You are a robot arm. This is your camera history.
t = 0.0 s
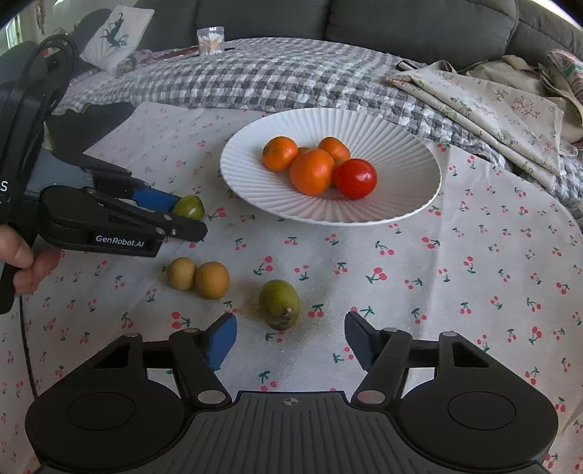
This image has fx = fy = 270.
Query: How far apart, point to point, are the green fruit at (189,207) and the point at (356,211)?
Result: The actual distance between the green fruit at (189,207) and the point at (356,211) is close to 143 mm.
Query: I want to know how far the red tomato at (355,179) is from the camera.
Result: Measured from the camera, the red tomato at (355,179) is 219 mm away.
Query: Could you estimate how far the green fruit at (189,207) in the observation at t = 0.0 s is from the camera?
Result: The z-distance from the camera to the green fruit at (189,207) in the observation at t = 0.0 s is 227 mm.
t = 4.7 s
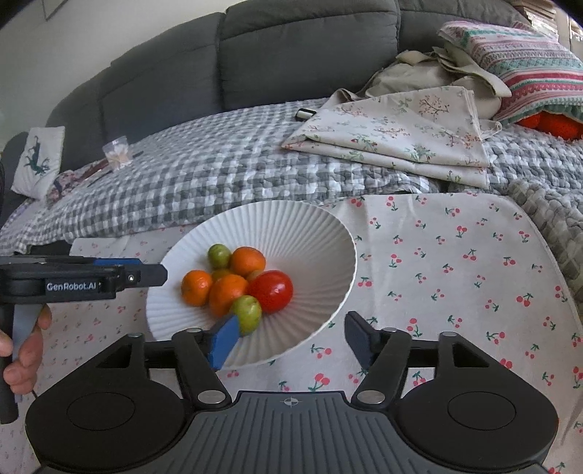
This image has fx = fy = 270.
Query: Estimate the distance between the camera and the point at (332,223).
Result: The point at (332,223) appears at a camera distance of 274 mm.
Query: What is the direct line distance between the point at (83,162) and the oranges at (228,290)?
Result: Measured in 3D, the distance from the point at (83,162) to the oranges at (228,290) is 1219 mm.
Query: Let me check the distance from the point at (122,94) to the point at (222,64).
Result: The real-world distance between the point at (122,94) and the point at (222,64) is approximately 455 mm.
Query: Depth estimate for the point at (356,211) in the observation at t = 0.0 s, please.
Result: The distance from the camera to the point at (356,211) in the observation at t = 0.0 s is 214 mm.
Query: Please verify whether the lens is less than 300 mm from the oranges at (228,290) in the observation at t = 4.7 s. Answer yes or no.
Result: Yes.
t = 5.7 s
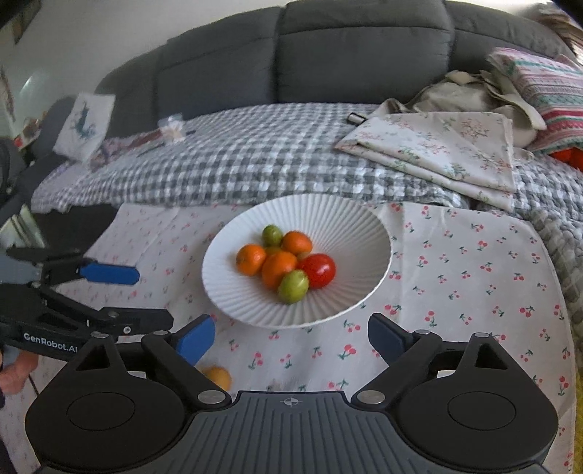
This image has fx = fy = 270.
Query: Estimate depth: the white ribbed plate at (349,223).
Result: The camera depth at the white ribbed plate at (349,223) is 330 mm.
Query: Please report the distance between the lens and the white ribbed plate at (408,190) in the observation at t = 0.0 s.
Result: Measured from the camera, the white ribbed plate at (408,190) in the observation at t = 0.0 s is 224 mm away.
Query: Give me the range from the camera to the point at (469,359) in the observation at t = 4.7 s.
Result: From the look of it, the point at (469,359) in the observation at t = 4.7 s is 68 mm from the camera.
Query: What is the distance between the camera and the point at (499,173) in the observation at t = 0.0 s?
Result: From where the picture was taken, the point at (499,173) in the observation at t = 0.0 s is about 257 mm away.
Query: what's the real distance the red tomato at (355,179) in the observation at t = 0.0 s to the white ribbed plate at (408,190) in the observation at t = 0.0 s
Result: Straight-line distance, the red tomato at (355,179) in the observation at t = 0.0 s to the white ribbed plate at (408,190) in the observation at t = 0.0 s: 51 mm.
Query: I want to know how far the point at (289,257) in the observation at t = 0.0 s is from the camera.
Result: The point at (289,257) in the observation at t = 0.0 s lies at roughly 216 mm from the camera.
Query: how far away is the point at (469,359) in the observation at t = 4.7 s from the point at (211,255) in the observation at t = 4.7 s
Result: The estimated distance from the point at (469,359) in the observation at t = 4.7 s to the point at (211,255) in the observation at t = 4.7 s is 251 mm.
